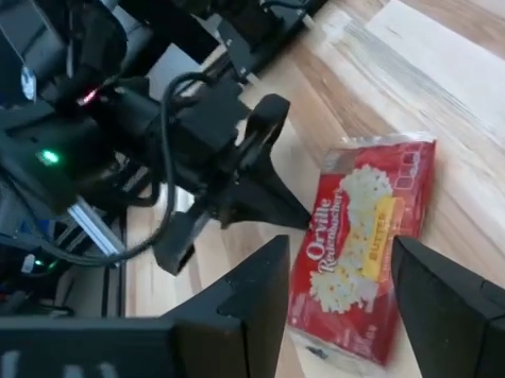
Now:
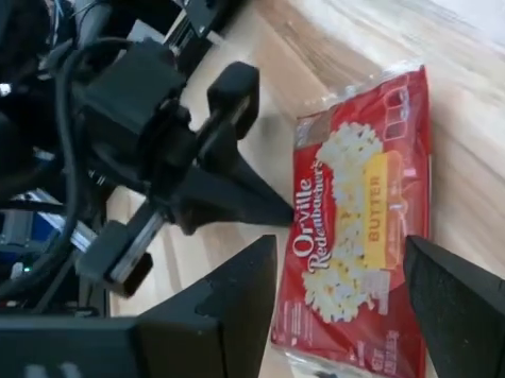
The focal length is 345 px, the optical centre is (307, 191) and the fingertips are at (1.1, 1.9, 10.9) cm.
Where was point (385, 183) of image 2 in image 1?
[389, 220]
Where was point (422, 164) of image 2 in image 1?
[420, 211]
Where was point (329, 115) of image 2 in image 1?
[355, 153]
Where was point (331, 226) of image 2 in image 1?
[341, 241]
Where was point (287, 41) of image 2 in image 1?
[320, 95]
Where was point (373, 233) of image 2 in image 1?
[373, 253]
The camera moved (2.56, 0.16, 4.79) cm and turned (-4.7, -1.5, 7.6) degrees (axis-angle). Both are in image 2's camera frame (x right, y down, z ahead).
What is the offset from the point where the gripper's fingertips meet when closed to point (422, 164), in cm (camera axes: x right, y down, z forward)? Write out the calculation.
Match in image 1: (420, 211)
Lens distortion: small
Without the rotation = (420, 211) rotated by (4.7, 1.5, -7.6) degrees = (430, 167)
Parallax in x = 430 − 422 = 8 px, too small to triangulate
Depth ≈ 17.2 cm
Right of the camera = (x − centre x) × depth / focal length = (422 − 307) × 17.2 / 345 = 5.7 cm
Down from the camera = (y − centre y) × depth / focal length = (164 − 191) × 17.2 / 345 = -1.3 cm
Offset = (right, down, depth) − fingertips = (5.7, -1.3, 17.2) − (1.1, 1.9, 10.9) = (4.6, -3.2, 6.3) cm
Is that point where the fingertips would close? no
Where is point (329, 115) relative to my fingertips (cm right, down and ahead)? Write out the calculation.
Match in image 1: (355, 153)
Lens distortion: small
Without the rotation = (355, 153) rotated by (4.7, 1.5, -7.6) degrees = (357, 117)
Parallax in x = 357 − 329 = 28 px
Pixels from centre = 357 − 307 = 50 px
Depth = (focal length × move right − pixels from centre × move ahead) / parallax = (345 × 2.56 − 50 × 4.79) / 28 = (883.2 − 239.5) / 28 = 643.7 / 28 = 23.0 cm
Right of the camera = (x − centre x) × depth / focal length = (329 − 307) × 23.0 / 345 = 1.5 cm
Down from the camera = (y − centre y) × depth / focal length = (115 − 191) × 23.0 / 345 = -5.1 cm
Offset = (right, down, depth) − fingertips = (1.5, -5.1, 23.0) − (1.1, 1.9, 10.9) = (0.4, -7.0, 12.1) cm
Is that point where the fingertips would close? no
